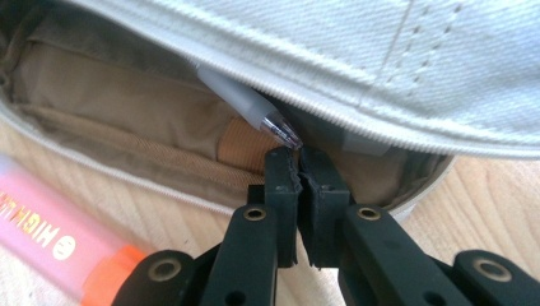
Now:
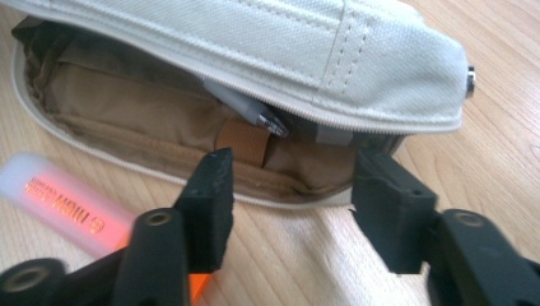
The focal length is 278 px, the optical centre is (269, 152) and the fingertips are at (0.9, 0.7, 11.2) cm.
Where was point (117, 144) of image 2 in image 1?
[97, 144]
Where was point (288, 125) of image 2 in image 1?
[303, 135]
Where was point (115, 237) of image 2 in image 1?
[87, 265]
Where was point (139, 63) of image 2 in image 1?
[126, 44]
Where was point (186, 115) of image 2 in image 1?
[183, 111]
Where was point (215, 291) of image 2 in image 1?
out of view
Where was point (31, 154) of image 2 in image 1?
out of view
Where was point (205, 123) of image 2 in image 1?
[206, 121]
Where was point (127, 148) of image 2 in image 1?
[110, 150]
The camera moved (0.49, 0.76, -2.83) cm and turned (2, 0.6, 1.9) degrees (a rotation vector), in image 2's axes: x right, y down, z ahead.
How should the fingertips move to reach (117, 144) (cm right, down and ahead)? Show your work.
Match in image 1: (97, 144)
Lens distortion: small
Corrected for the turn = (97, 144) rotated by (-2, -0.6, -1.9) degrees = (93, 159)
Parallax in x = 93 - 117 = -24 px
Pixels from centre = 93 - 269 = -176 px
Depth = (focal length · move right - pixels from centre · move ahead) / parallax = (278 · 0.49 - (-176) · (-2.83)) / (-24) = (136.22 - 498.08) / (-24) = -361.86 / (-24) = 15.1 cm
Right of the camera = (x - centre x) · depth / focal length = (117 - 269) · 15.1 / 278 = -8.3 cm
Down from the camera = (y - centre y) · depth / focal length = (144 - 152) · 15.1 / 278 = -0.4 cm
From the fingertips = (right, down, depth) - fingertips = (-8.3, -0.4, 15.1) - (0.9, 0.7, 11.2) = (-9.2, -1.1, 3.9) cm
Is that point where the fingertips would close? no
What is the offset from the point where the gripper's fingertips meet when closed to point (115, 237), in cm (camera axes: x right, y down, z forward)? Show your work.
Match in image 1: (87, 265)
Lens distortion: small
Corrected for the turn = (87, 265) rotated by (-2, -0.6, -1.9) degrees = (84, 284)
Parallax in y = 284 - 237 = 47 px
Pixels from centre = 284 - 152 = 132 px
Depth = (focal length · move down - pixels from centre · move ahead) / parallax = (278 · 0.76 - 132 · (-2.83)) / 47 = (211.28 - (-373.56)) / 47 = 584.84 / 47 = 12.4 cm
Right of the camera = (x - centre x) · depth / focal length = (115 - 269) · 12.4 / 278 = -6.9 cm
Down from the camera = (y - centre y) · depth / focal length = (237 - 152) · 12.4 / 278 = 3.8 cm
From the fingertips = (right, down, depth) - fingertips = (-6.9, 3.8, 12.4) - (0.9, 0.7, 11.2) = (-7.8, 3.1, 1.2) cm
Is that point where the fingertips would close? no
